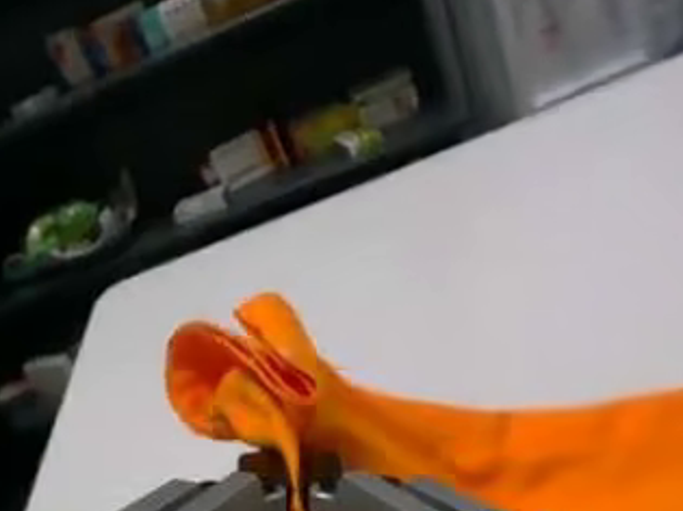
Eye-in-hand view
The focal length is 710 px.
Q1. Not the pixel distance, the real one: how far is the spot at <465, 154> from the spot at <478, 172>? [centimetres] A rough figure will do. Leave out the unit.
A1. 4

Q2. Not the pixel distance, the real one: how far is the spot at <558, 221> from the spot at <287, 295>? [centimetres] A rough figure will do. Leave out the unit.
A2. 20

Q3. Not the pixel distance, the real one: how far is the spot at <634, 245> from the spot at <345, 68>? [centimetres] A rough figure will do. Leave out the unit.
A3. 145

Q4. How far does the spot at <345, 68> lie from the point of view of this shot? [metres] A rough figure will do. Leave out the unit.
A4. 1.80

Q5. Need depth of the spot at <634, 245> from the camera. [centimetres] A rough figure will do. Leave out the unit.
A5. 44

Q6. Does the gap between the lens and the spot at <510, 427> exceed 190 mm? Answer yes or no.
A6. yes

